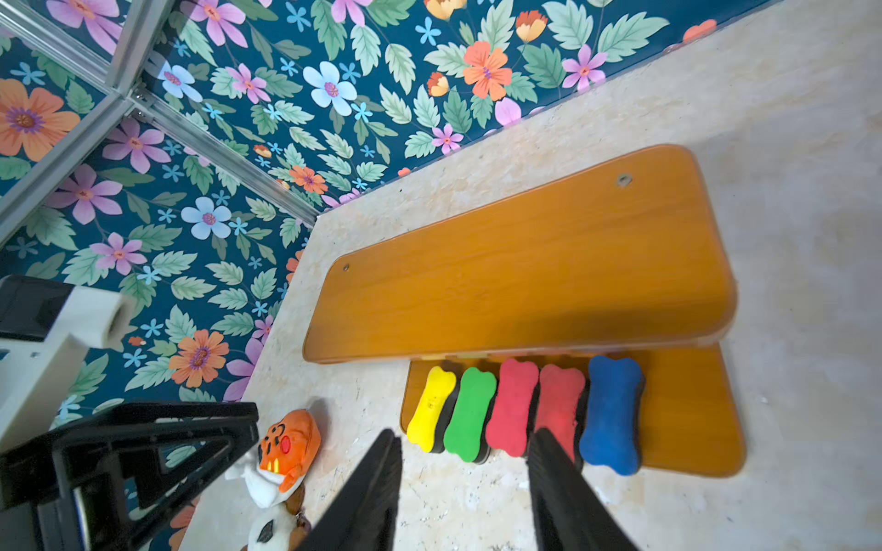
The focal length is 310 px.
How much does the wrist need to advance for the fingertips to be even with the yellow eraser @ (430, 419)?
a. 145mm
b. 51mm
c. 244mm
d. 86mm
a
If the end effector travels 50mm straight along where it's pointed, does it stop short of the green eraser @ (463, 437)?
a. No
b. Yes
b
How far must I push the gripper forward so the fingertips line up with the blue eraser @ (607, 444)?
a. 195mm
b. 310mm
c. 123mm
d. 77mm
d
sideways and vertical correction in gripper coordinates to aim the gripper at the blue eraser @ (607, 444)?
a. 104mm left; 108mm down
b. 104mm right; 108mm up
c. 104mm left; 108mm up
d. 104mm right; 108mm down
d
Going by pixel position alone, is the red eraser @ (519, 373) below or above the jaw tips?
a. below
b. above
b
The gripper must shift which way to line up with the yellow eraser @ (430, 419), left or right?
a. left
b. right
a
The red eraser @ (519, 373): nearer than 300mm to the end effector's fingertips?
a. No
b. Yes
b
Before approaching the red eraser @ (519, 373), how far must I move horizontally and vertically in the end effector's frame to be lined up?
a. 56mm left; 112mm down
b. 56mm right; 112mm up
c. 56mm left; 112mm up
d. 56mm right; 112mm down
d
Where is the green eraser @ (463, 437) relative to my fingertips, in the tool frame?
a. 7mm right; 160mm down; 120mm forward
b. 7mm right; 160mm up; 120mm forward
a
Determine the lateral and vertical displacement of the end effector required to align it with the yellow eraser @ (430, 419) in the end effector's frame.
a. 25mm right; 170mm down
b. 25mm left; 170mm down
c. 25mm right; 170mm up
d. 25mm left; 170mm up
b
